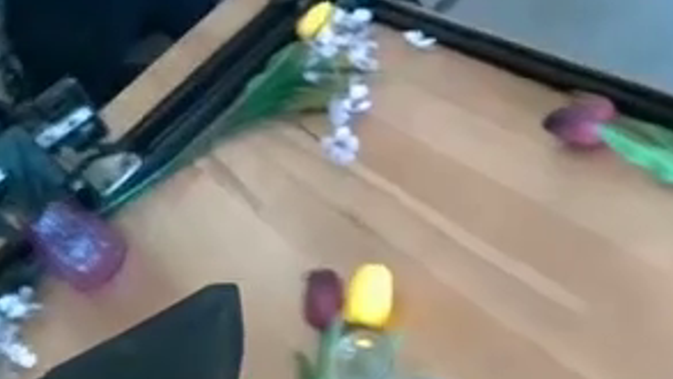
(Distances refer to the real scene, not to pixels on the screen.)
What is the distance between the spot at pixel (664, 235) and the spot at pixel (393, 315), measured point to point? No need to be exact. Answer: They're about 203 mm apart.
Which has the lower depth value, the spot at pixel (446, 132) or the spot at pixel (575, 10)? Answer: The spot at pixel (446, 132) is the nearer one.
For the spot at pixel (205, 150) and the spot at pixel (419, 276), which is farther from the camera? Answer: It would be the spot at pixel (205, 150).
